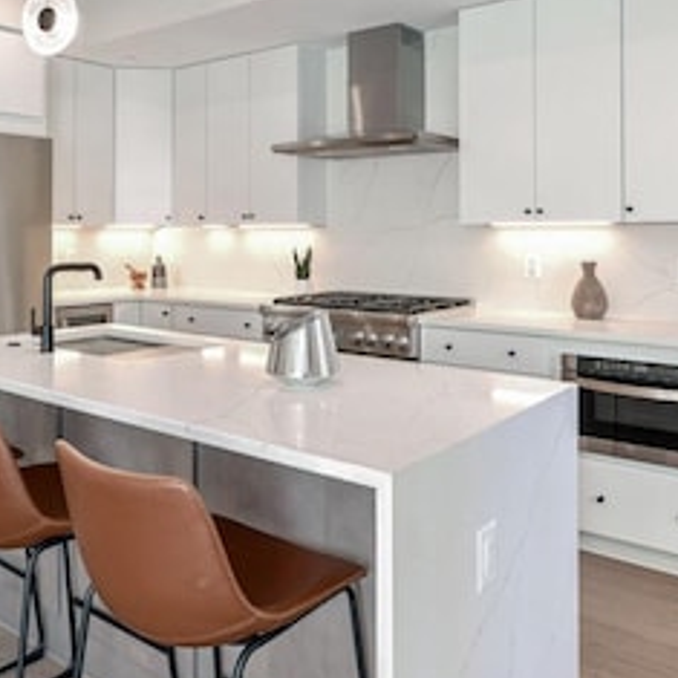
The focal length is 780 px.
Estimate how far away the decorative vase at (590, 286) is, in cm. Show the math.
Endpoints: (589, 259), (589, 321)
Real size ~ 29.6 cm
Size in pixels = 321 - 259 = 62 px
Depth = focal length * real size / size in pixels = 780 * 29.6 / 62 = 372.4 cm
